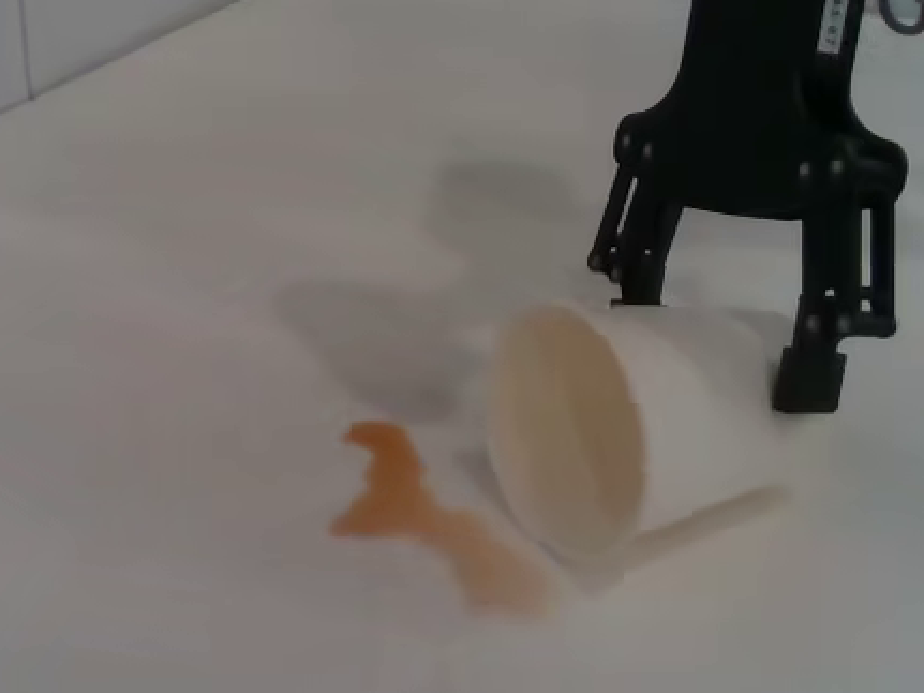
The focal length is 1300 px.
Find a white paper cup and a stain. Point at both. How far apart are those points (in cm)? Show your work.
White paper cup: pixel (633, 423), depth ≈ 35.5 cm
Stain: pixel (395, 509), depth ≈ 39.2 cm
Difference in the image plane ≈ 7.0 cm
Depth difference = 39.2 - 35.5 = 3.7 cm
Total distance = √(difference in the image plane² + depth difference²) = √(7.0² + 3.7²) = 7.9 cm
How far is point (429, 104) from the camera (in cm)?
69.5
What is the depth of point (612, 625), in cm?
35.2
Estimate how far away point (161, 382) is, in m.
0.451
